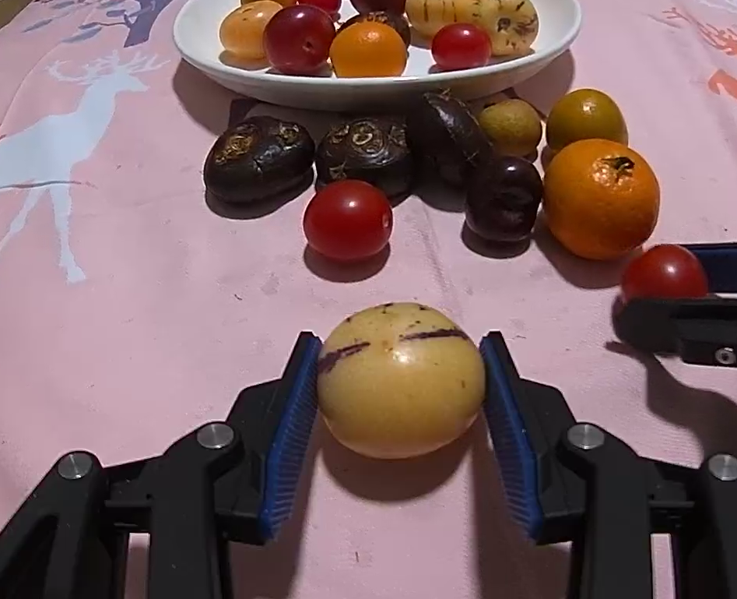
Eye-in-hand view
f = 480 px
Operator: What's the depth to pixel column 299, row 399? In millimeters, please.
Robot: approx. 100 millimeters
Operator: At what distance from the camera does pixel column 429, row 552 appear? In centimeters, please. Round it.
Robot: approx. 11 centimeters
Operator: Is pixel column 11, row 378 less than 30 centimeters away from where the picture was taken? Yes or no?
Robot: yes
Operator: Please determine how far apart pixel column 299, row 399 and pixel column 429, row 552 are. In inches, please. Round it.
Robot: approx. 2 inches
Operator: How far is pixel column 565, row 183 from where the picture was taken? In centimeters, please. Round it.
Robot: approx. 15 centimeters
